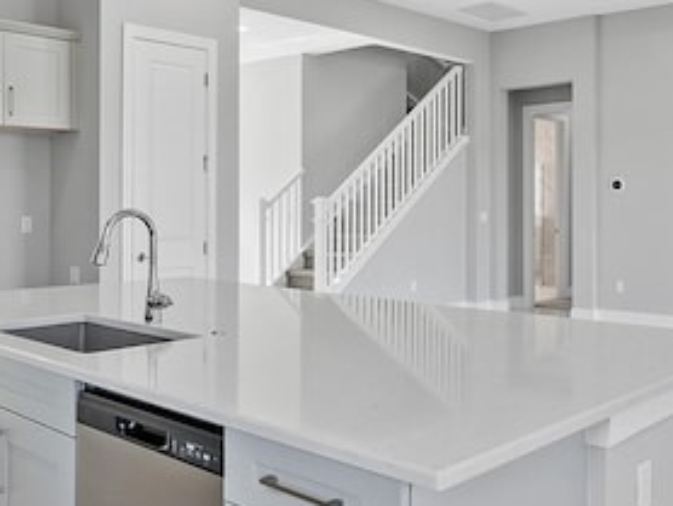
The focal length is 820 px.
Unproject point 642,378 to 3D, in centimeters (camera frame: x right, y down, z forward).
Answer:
(69, 28, 187)

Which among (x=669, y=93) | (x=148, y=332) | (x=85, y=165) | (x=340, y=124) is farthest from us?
(x=340, y=124)

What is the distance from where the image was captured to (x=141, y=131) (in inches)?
213

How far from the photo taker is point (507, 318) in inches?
109

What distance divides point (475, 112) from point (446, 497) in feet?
27.3

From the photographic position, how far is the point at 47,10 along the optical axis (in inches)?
217

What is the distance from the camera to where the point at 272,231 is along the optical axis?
9135 millimetres

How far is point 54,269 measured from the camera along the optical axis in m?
5.61

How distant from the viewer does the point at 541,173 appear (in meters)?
10.6

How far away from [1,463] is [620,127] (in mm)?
7686

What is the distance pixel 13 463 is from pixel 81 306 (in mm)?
867

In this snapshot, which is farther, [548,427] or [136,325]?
[136,325]

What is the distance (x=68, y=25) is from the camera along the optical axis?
5.40 metres

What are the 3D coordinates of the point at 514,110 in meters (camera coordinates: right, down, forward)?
(2.14, -1.73, 9.75)

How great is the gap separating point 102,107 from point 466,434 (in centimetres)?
432

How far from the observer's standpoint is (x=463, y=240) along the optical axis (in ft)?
31.0

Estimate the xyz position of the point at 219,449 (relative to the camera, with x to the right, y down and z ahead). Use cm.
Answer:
(-23, 39, 166)

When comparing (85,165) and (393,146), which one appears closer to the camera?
(85,165)

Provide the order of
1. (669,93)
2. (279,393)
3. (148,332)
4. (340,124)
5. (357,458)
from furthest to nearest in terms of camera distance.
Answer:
(340,124) > (669,93) > (148,332) > (279,393) > (357,458)

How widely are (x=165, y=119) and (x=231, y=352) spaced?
367 cm

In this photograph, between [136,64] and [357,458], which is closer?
[357,458]

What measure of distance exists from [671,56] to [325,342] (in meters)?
7.13

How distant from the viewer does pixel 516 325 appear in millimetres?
2617
